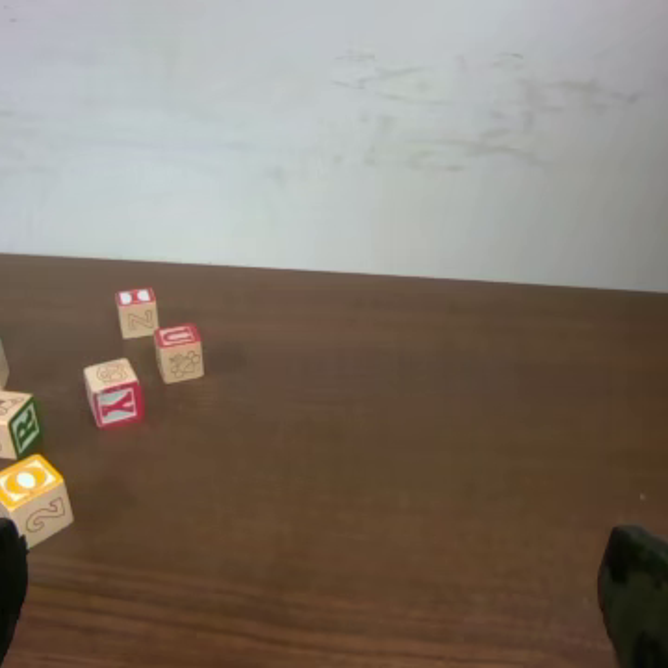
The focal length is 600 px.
From the camera's view, the hand is located, with respect to the pale wooden block at (25, 488), on the right.
In camera directions, the butterfly cube at (0, 420) must be moved to the pale wooden block at (25, 488) by 37 mm to the right, 28 mm down and 49 mm back.
